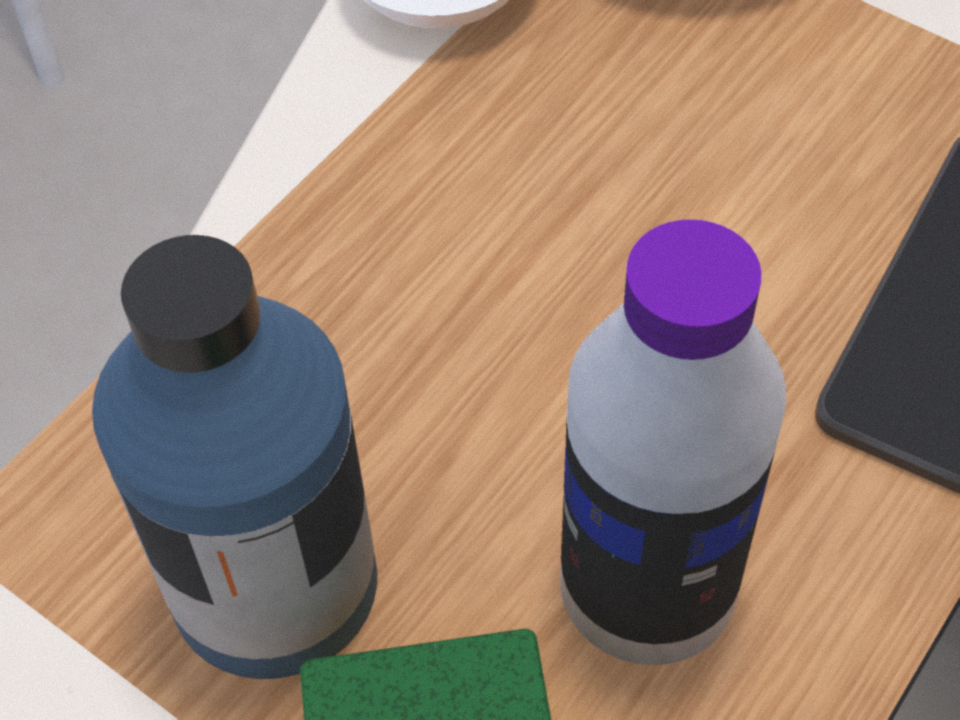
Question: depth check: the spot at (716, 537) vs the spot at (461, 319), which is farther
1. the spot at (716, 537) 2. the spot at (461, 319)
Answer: 2

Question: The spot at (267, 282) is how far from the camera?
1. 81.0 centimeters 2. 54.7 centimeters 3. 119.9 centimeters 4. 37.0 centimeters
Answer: 2

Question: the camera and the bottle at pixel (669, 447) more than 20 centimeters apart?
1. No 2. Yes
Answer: 2

